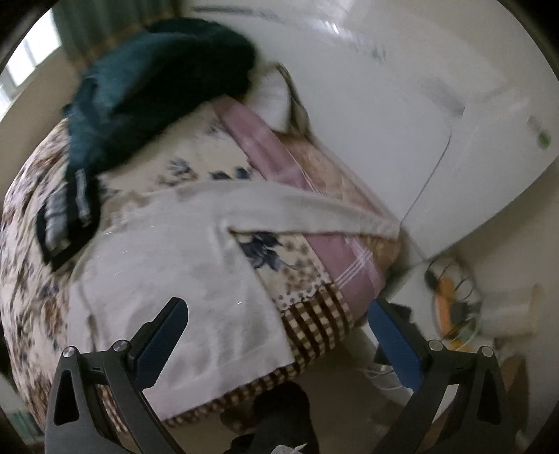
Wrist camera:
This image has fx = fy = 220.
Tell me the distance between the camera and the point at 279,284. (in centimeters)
42.2
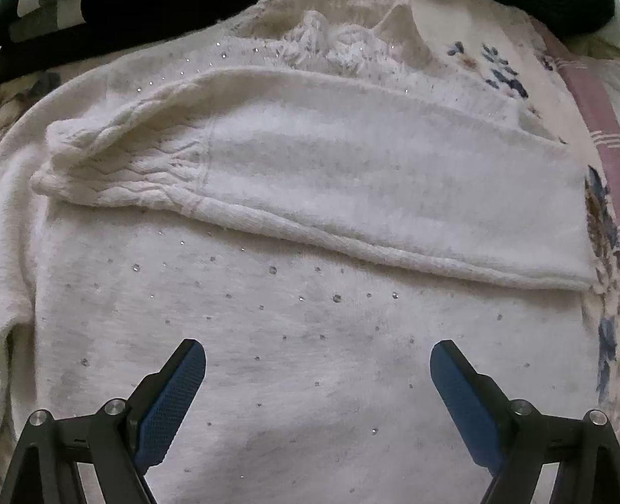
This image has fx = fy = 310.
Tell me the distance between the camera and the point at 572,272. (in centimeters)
18.6
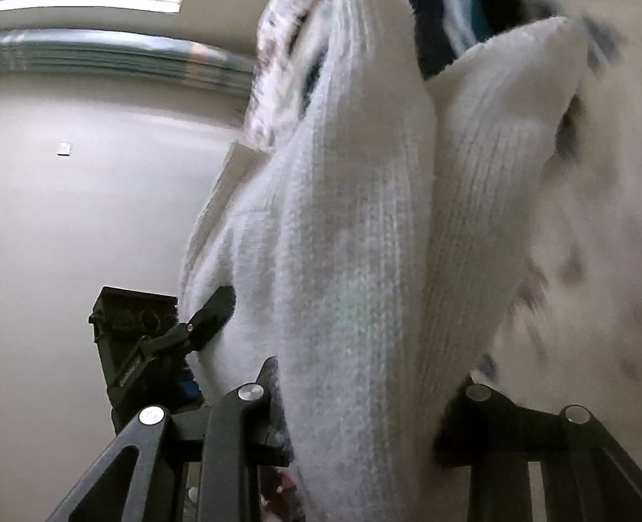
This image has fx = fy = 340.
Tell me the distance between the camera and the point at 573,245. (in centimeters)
23.4
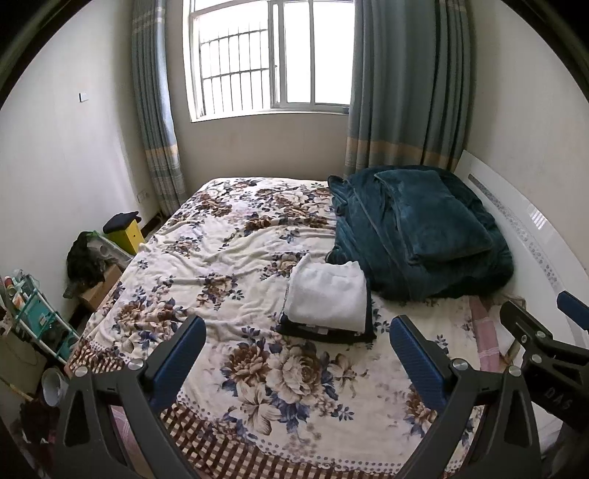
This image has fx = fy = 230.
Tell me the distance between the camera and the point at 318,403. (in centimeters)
53.2
